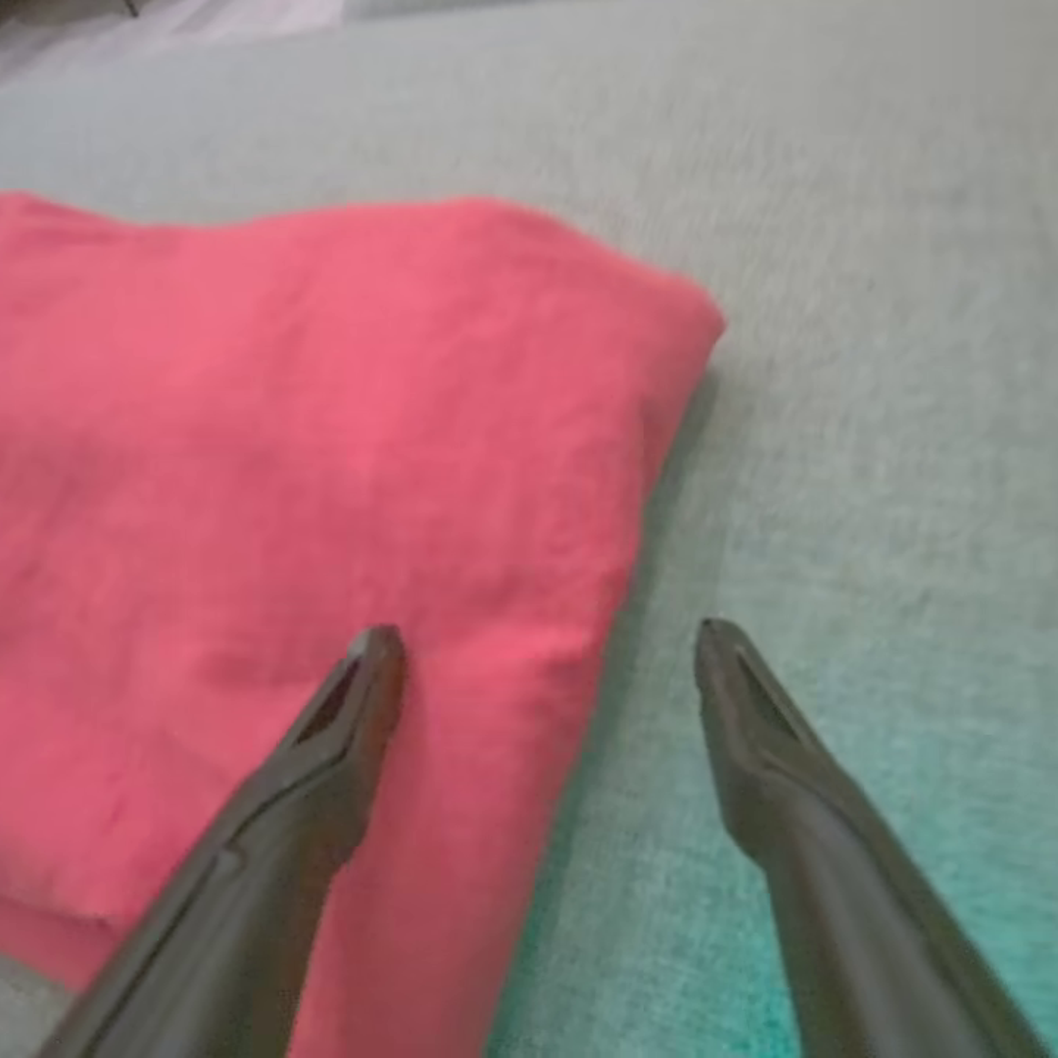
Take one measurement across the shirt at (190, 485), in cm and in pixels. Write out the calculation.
Actual span ≈ 13.9 cm
Edge pixels: (30, 964), (281, 215)
Span in pixels = sqrt((281 - 30)^2 + (964 - 215)^2) = 790 px
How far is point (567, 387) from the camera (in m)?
0.114
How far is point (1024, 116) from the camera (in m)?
0.173
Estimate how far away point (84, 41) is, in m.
1.614
